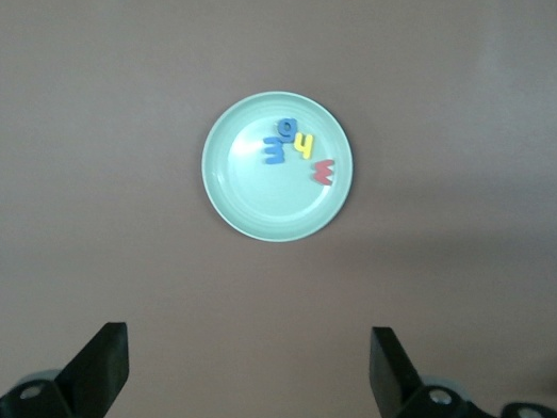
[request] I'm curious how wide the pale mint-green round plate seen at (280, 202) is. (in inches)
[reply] 7.9
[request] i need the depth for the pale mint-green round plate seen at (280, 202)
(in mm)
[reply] 573
